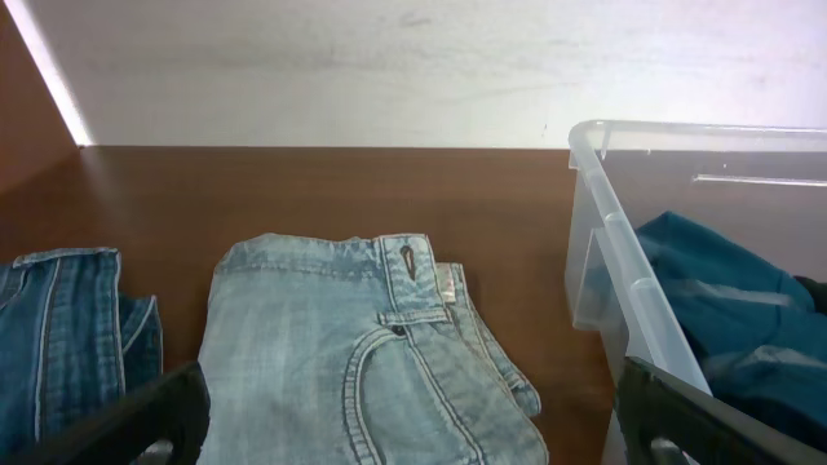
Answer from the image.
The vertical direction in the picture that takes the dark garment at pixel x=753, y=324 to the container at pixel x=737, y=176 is up.
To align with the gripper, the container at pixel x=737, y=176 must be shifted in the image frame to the left.
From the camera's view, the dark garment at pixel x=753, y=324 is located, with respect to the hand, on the right.
